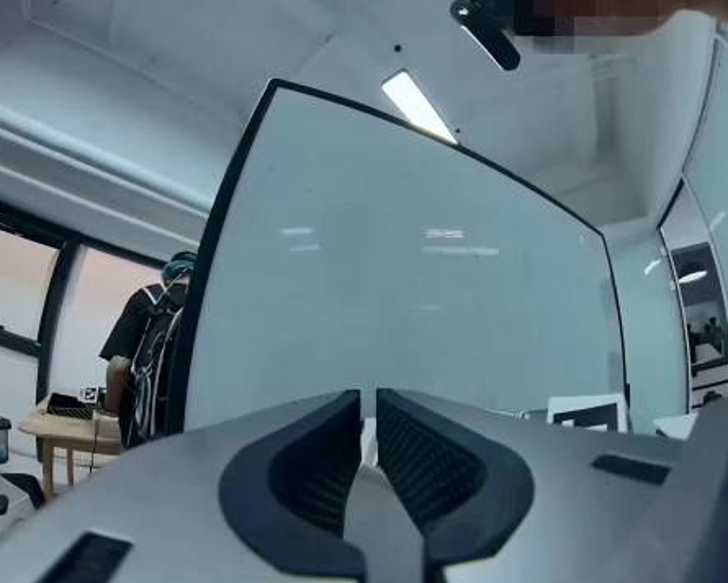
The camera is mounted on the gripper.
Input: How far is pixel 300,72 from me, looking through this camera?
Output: About 1.556 meters from the camera.
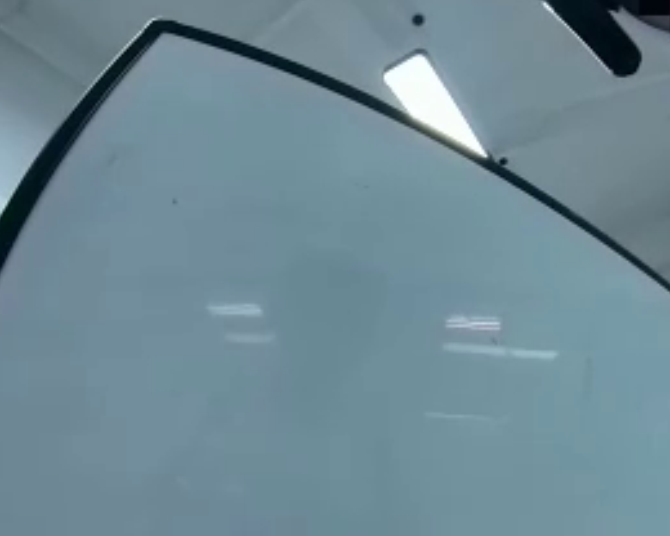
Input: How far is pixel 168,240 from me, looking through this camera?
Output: About 0.295 meters from the camera.
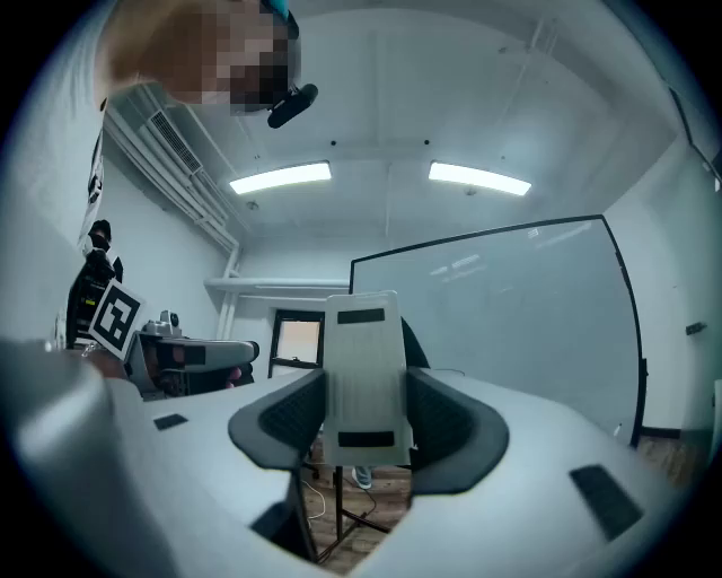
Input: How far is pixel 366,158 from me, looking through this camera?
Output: About 1.833 meters from the camera.
